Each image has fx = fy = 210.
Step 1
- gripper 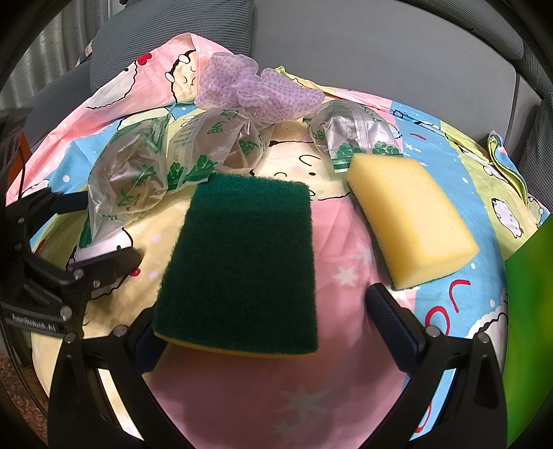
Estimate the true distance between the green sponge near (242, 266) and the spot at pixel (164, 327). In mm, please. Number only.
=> 39
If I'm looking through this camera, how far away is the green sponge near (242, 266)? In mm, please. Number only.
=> 81
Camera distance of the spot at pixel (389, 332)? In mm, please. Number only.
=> 75
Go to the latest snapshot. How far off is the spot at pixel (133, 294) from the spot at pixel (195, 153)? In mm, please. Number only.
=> 93
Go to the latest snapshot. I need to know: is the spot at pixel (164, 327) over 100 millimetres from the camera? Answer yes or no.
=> no
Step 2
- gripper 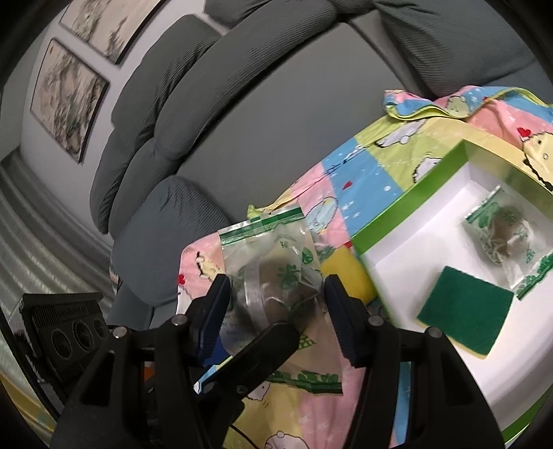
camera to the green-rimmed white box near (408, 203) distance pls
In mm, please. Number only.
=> 208
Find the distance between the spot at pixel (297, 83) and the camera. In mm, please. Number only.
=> 489
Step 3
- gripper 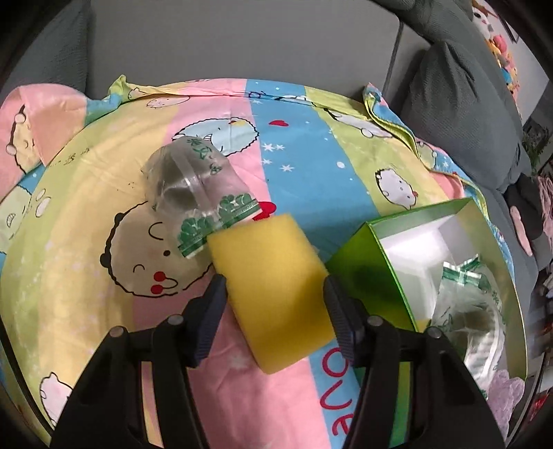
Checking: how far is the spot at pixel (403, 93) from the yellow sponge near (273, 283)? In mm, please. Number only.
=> 626
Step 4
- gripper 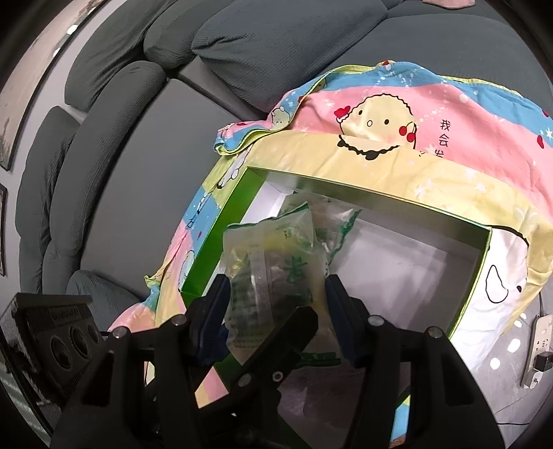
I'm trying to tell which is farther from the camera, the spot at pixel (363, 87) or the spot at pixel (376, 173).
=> spot at pixel (363, 87)
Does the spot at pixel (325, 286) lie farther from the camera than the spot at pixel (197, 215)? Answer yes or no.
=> no
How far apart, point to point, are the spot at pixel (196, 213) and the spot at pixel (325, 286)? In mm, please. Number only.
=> 514
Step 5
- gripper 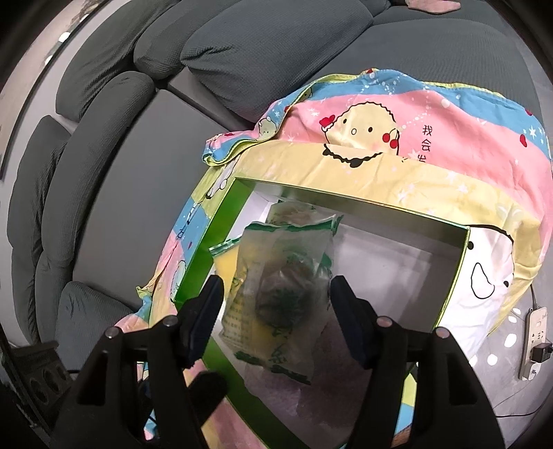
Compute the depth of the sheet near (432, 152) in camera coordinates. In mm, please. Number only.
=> 191
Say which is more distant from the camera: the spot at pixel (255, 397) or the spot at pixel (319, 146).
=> spot at pixel (319, 146)
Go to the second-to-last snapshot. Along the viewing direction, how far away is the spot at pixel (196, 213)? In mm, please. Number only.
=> 554
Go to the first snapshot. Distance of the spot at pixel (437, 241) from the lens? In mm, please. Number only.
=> 87
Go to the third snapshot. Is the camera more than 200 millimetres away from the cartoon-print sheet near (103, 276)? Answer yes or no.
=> no
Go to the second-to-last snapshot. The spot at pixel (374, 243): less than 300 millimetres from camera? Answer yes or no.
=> yes
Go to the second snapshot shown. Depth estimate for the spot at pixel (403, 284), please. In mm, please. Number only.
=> 213
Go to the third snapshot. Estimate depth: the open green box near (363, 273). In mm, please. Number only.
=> 107
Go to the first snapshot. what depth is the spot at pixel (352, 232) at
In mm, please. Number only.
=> 131
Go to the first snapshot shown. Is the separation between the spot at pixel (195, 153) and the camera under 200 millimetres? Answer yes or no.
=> yes
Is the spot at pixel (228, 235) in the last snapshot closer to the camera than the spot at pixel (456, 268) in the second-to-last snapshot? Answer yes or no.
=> no
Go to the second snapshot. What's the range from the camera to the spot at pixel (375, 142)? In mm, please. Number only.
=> 441
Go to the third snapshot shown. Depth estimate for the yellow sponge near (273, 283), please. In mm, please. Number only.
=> 111
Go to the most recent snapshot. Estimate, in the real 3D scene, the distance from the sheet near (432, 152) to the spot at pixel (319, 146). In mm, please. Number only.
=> 170
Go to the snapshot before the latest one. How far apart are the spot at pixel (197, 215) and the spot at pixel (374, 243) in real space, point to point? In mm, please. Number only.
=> 474
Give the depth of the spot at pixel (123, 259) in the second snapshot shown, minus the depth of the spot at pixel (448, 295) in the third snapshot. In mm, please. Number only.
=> 626
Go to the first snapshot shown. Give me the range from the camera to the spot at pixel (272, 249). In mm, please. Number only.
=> 87
